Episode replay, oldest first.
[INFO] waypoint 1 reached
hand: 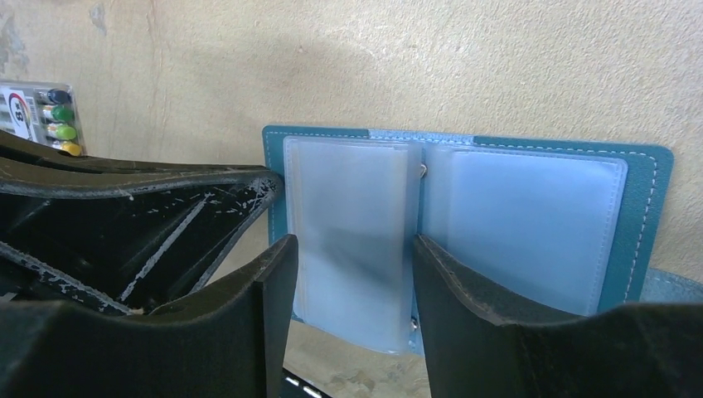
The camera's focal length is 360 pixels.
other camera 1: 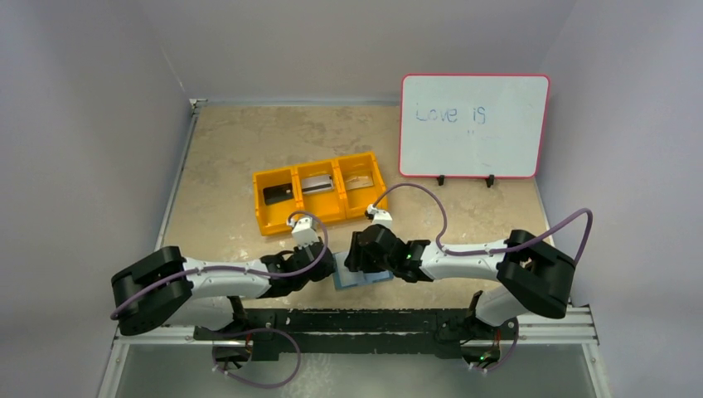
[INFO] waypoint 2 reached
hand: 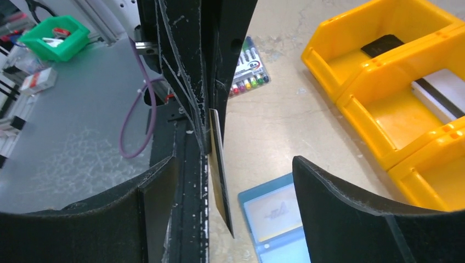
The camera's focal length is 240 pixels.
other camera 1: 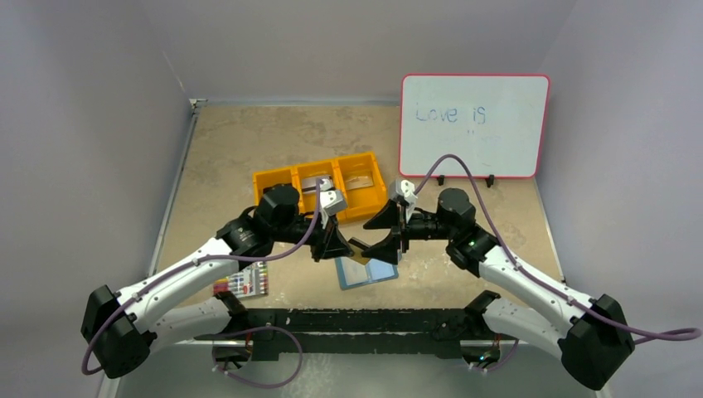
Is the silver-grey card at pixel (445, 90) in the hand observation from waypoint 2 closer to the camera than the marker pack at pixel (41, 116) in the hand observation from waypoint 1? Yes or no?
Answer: No.
